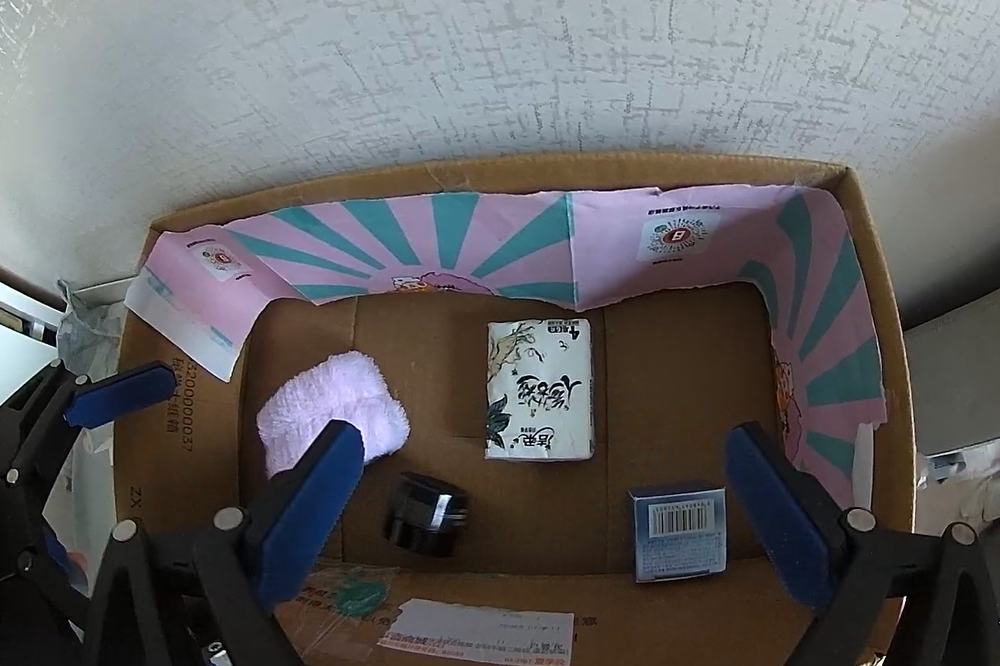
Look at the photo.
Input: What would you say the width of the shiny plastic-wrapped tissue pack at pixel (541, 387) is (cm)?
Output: 4.7 centimeters
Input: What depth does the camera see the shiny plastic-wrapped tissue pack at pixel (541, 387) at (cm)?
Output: 18.3 centimeters
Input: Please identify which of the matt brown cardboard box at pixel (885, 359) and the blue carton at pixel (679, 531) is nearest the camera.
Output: the matt brown cardboard box
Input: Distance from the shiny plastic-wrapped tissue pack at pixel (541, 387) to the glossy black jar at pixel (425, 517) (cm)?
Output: 7.8 centimeters
